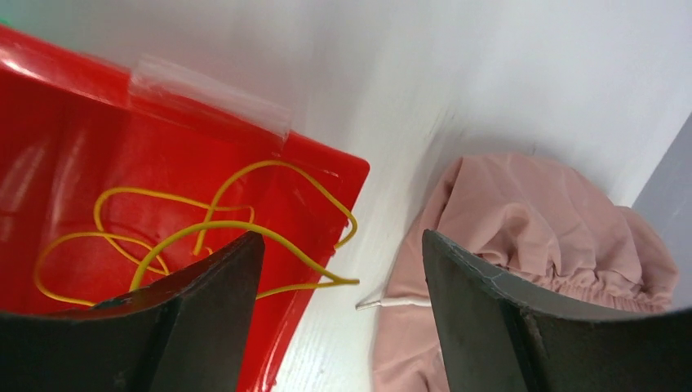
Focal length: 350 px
fingertips to the red bin @ <49, 123> along approach axis:
37 millimetres
the red bin @ <49, 123> offset left or right:
124 millimetres to the left
